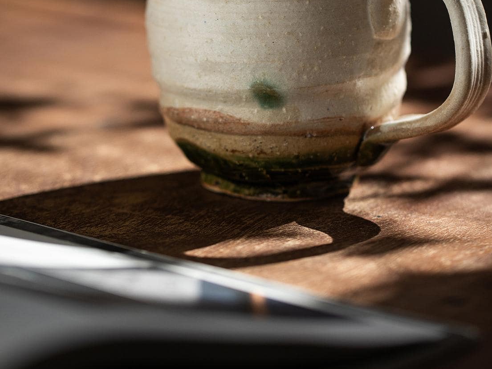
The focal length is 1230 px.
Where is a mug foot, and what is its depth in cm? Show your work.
Position in the image: (276, 189)
Edge pixels: (202, 185), (348, 192)
Apparent size = √((348 - 202)² + (192 - 185)²) = 146 px
Actual size ≈ 5.0 cm
Distance from the camera = focal length × actual size / apparent size = 1230 × 5.0 / 146 = 42.1 cm
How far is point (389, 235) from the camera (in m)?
0.39
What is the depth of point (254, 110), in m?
0.40
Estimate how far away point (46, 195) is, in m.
0.42
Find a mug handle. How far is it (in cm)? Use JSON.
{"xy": [463, 40], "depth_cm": 38.4}
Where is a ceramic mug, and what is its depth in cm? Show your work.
Position in the image: (296, 50)
Edge pixels: (150, 45), (490, 58)
Apparent size = √((490 - 150)² + (58 - 45)²) = 340 px
Actual size ≈ 11.1 cm
Distance from the camera = focal length × actual size / apparent size = 1230 × 11.1 / 340 = 40.2 cm
